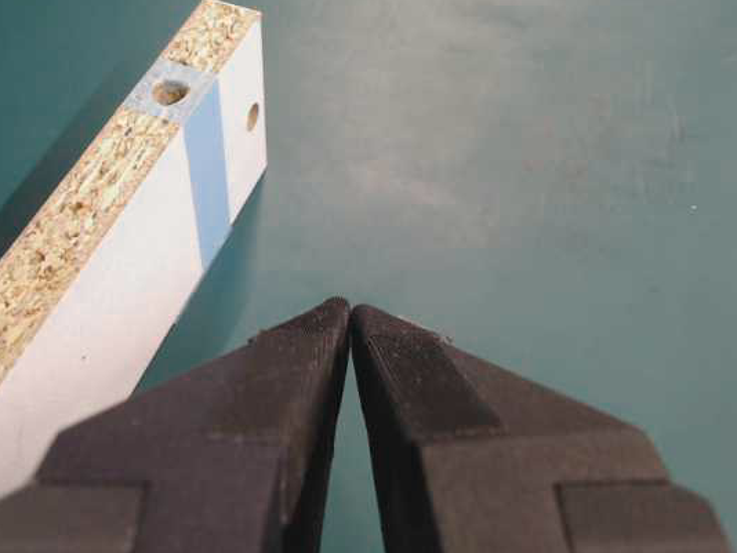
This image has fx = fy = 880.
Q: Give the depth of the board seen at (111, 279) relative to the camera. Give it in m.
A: 0.174
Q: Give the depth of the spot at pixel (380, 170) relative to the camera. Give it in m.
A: 0.253
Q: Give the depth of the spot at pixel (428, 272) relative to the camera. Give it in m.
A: 0.231
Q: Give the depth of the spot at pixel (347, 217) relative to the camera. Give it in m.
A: 0.241
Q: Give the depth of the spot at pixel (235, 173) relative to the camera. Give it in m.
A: 0.226
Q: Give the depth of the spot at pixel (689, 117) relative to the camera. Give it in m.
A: 0.276
